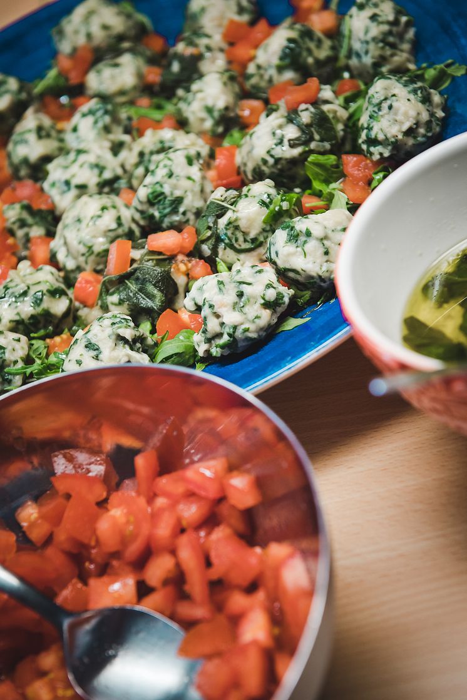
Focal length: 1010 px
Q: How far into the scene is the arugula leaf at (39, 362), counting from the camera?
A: 46.0cm.
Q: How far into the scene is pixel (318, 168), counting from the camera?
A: 46.5cm.
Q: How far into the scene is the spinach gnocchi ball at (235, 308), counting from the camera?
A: 41.9cm.
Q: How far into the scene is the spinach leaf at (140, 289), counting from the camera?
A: 46.0cm.
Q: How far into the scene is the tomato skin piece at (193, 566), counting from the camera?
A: 34.5cm.
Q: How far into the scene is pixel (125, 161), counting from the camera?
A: 52.8cm.
